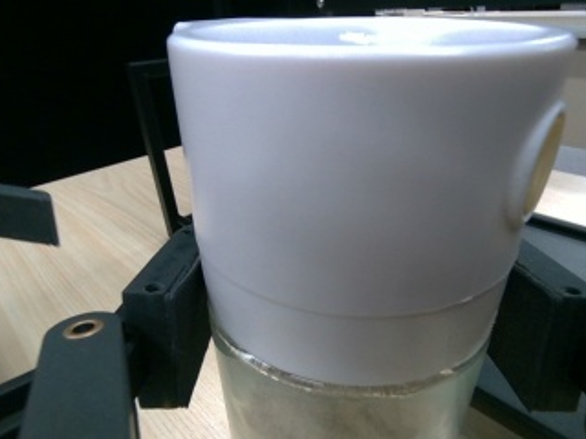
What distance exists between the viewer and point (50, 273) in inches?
12.36

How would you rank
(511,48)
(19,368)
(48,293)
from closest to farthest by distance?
(511,48) < (19,368) < (48,293)

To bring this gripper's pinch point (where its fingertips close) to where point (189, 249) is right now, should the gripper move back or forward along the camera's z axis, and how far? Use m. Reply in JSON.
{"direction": "back", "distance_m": 0.025}

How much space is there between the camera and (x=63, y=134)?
118.3 cm

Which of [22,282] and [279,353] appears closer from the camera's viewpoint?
[279,353]

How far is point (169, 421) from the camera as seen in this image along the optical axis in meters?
0.19

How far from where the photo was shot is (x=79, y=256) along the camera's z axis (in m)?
0.33

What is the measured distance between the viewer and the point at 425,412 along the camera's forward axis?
6.1 centimetres

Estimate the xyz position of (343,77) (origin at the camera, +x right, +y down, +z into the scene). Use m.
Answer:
(0.005, -0.013, 0.037)

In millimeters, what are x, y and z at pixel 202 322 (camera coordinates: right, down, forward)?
(-19, 22, 85)

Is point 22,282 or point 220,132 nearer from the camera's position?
point 220,132

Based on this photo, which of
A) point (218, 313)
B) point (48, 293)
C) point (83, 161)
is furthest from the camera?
point (83, 161)

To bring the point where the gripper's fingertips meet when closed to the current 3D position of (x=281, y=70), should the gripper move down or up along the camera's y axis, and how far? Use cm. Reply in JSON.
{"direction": "up", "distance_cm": 2.1}

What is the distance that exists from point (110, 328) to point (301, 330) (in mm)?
36

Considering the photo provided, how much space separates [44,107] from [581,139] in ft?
5.56

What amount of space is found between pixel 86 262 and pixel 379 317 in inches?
12.94

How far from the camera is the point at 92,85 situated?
1.19 meters

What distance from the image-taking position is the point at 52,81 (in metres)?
1.11

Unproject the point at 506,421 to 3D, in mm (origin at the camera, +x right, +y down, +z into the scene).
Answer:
(97, 92, 178)

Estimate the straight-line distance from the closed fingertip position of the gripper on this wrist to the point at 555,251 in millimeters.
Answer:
256

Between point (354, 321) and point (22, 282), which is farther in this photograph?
point (22, 282)

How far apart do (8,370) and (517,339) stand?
262mm

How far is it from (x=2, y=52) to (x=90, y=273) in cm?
102.7

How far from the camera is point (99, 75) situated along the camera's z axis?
3.924 feet

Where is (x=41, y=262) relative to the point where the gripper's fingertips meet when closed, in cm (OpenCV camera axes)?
(-21.8, 2.9, 21.7)

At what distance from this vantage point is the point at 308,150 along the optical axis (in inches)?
1.64

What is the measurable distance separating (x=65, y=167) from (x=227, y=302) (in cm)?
135.6
